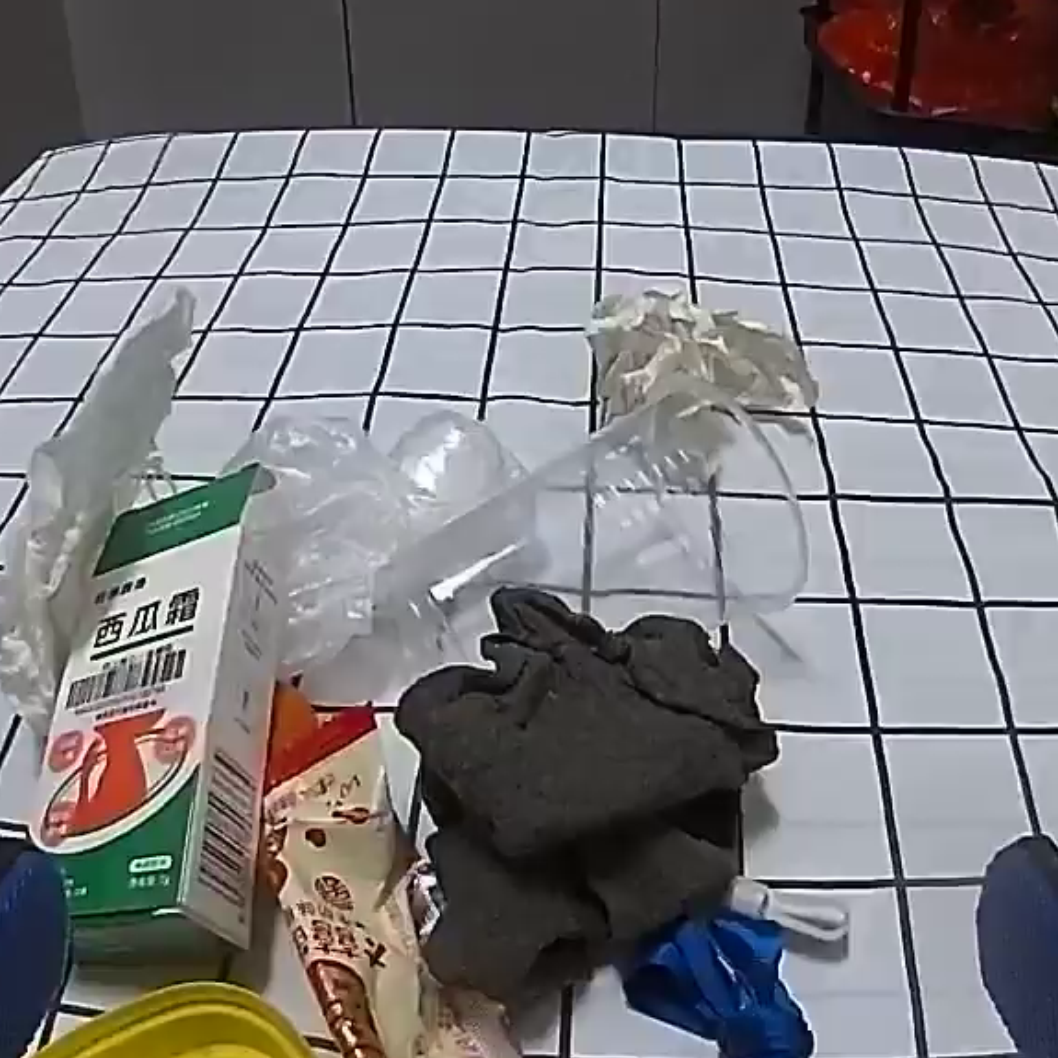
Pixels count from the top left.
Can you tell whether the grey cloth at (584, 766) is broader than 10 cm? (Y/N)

N

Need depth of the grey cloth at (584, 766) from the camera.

~22 cm

